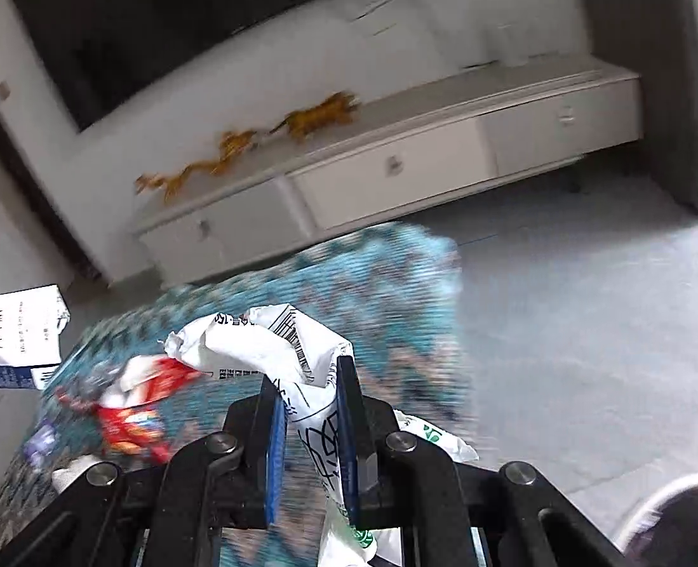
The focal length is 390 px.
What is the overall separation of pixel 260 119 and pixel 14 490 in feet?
4.239

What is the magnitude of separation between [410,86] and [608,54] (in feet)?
2.521

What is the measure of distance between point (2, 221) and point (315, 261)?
2929 mm

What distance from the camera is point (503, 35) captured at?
103.5 centimetres

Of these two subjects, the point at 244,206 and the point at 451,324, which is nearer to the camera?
the point at 451,324

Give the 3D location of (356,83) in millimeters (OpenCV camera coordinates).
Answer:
(38, -674, 1202)

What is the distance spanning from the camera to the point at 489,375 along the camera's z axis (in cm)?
80.7

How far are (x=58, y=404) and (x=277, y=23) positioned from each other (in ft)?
4.035

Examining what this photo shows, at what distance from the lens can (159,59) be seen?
1.067 m

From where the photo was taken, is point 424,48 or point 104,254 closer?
point 424,48

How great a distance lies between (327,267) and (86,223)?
167.0 cm

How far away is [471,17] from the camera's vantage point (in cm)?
104.4

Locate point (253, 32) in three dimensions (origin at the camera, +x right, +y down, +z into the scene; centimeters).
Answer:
(-29.9, -83.3, 107.2)

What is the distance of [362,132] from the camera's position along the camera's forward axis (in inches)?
41.84

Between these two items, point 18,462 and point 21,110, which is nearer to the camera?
point 18,462

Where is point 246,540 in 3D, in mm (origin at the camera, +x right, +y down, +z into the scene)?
(-71, 194, 240)

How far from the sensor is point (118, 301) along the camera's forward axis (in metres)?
1.792

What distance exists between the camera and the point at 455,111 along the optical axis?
3.282 feet

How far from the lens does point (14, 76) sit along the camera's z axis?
3.487 feet

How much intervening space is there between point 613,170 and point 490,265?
2.214 ft

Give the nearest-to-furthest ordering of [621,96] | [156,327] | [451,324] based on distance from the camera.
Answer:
[451,324], [156,327], [621,96]

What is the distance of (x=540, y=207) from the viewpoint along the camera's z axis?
1155mm

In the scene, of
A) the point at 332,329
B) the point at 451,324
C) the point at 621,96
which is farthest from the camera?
the point at 621,96
